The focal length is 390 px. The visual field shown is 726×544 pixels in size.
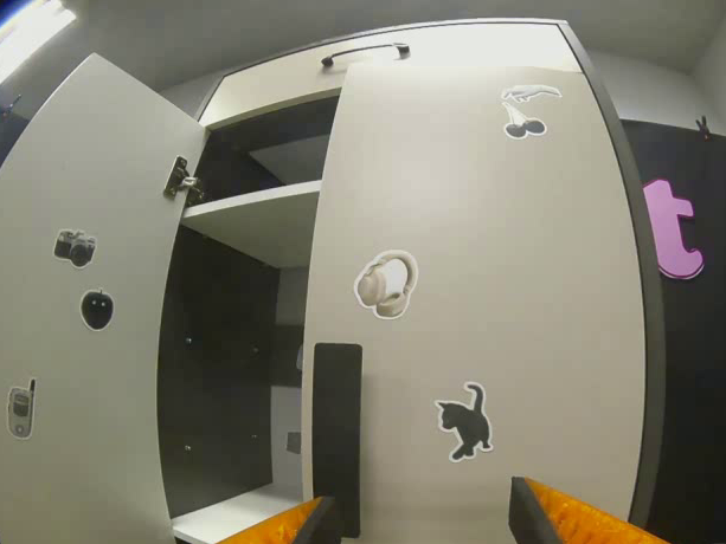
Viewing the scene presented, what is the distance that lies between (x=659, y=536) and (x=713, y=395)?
369mm

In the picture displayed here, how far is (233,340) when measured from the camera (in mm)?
567

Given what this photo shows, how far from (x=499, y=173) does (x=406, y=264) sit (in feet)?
0.36

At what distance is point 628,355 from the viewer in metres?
0.20

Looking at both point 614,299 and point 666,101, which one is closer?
point 614,299

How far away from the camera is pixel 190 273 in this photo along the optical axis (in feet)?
1.58

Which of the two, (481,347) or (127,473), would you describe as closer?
(481,347)

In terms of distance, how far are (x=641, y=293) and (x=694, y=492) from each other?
0.71m

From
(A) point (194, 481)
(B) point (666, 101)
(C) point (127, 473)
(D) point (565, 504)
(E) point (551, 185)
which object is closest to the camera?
(D) point (565, 504)

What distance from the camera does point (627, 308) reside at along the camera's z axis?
0.21 metres

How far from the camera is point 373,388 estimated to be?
0.24 meters

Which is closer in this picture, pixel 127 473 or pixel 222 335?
pixel 127 473

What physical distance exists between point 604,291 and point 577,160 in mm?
124

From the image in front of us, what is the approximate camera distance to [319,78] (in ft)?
1.45

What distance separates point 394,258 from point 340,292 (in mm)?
48

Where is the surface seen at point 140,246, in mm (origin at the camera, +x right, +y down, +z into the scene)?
(-261, -44, 390)

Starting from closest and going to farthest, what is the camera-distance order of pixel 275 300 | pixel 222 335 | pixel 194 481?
pixel 194 481 → pixel 222 335 → pixel 275 300

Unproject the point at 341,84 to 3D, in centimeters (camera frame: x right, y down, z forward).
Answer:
(-3.4, -26.8, 42.2)

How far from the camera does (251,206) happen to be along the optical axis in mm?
427

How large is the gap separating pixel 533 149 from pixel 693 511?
2.828ft

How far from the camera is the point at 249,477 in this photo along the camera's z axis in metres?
0.54

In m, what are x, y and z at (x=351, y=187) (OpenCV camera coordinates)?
(-0.011, -0.080, 0.306)

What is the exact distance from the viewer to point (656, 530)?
0.42 meters
